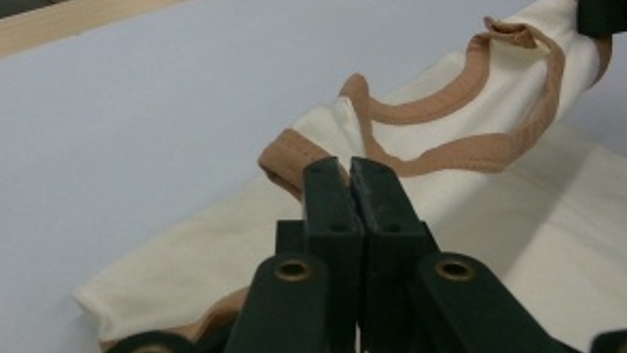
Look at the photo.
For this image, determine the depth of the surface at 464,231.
The camera is 0.232 m from the surface at 464,231.
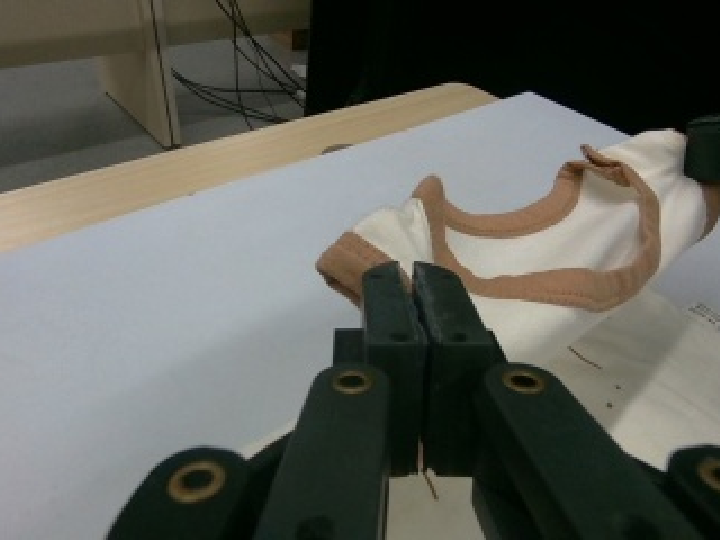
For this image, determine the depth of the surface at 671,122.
The camera is 0.849 m from the surface at 671,122.
